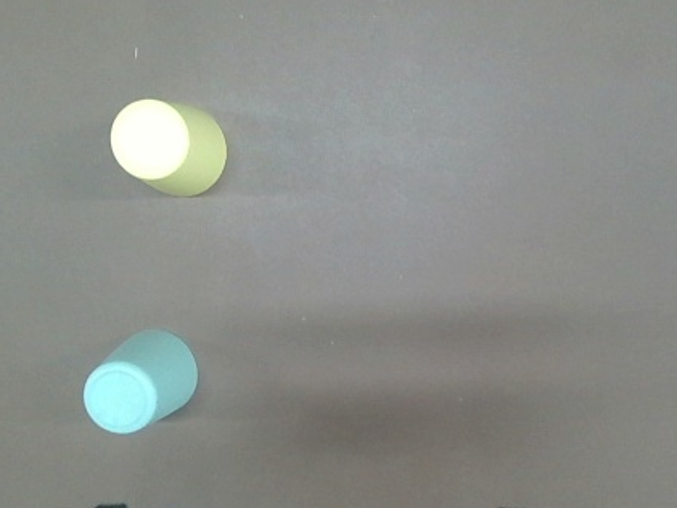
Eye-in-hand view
- estimated depth of the yellow cup at (x=166, y=145): 45.4 cm
- estimated depth of the mint cup at (x=135, y=378): 46.7 cm
- estimated depth of the surface at (x=12, y=397): 55.7 cm
- estimated depth of the surface at (x=103, y=307): 54.8 cm
